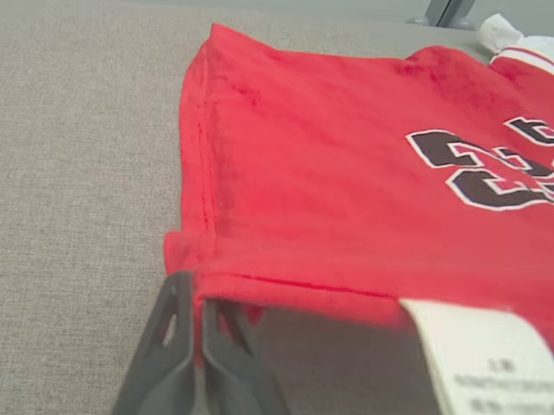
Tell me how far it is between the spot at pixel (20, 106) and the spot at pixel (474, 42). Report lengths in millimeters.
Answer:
about 388 mm
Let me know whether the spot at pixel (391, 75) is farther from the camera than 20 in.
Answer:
no
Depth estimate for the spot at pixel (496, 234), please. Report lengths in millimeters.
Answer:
about 233 mm
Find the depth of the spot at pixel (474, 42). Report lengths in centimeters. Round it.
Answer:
about 45 cm
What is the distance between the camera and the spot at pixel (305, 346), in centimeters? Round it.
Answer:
about 22 cm
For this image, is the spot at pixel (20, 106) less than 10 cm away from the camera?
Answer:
no
